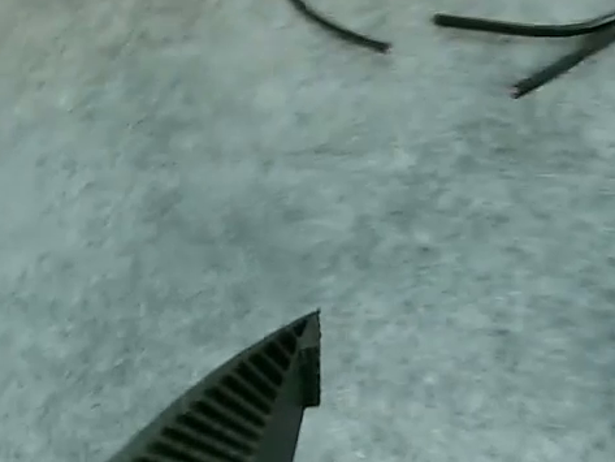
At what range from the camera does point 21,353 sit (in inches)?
10.49

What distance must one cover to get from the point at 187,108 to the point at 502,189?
0.140 metres

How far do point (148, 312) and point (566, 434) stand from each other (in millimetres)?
166

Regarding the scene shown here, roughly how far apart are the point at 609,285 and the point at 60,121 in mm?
246

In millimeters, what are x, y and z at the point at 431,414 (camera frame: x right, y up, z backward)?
(43, -64, -201)

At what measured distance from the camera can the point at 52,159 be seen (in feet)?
0.928

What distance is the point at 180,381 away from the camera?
0.238 metres

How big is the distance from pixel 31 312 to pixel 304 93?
0.507 ft

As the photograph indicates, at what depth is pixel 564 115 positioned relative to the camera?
0.682ft

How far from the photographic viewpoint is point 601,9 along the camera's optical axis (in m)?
0.211

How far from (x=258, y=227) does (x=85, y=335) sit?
0.089 m

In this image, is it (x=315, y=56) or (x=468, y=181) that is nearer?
(x=468, y=181)

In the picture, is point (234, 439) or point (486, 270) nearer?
point (234, 439)

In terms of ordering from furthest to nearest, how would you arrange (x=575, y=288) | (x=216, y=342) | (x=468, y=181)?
(x=216, y=342)
(x=468, y=181)
(x=575, y=288)

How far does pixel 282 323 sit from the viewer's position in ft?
0.748

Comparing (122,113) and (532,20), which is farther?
(122,113)

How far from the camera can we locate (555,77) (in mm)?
211

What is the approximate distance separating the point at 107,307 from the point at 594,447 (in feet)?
0.641

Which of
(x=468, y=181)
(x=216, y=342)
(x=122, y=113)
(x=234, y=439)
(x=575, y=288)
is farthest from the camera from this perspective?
(x=122, y=113)

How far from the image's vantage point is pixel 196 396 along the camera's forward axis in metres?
0.101

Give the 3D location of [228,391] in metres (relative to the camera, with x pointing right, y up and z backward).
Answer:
(-0.014, -0.028, -0.103)

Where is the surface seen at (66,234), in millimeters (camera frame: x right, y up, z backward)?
(-107, -2, -271)

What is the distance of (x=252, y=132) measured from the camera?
250 mm
